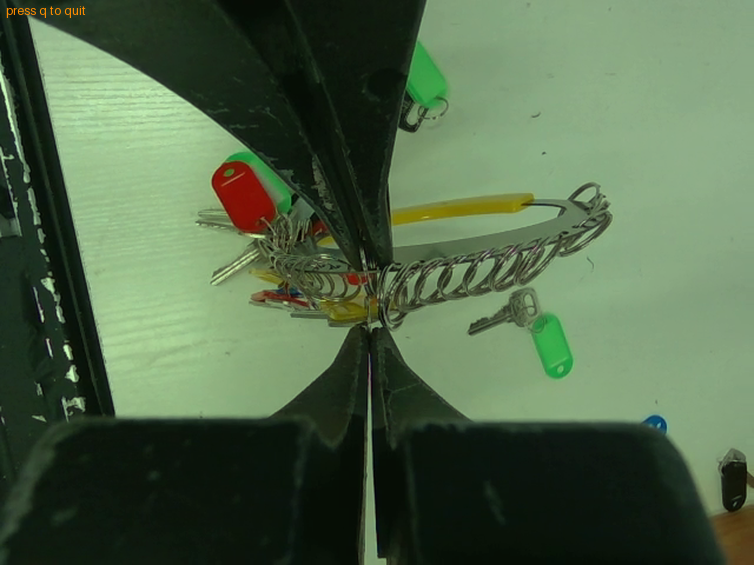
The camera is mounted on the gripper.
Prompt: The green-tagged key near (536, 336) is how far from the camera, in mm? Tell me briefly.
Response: The z-distance from the camera to the green-tagged key near (536, 336) is 306 millimeters.

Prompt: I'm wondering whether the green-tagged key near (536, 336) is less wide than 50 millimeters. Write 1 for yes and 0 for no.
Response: 1

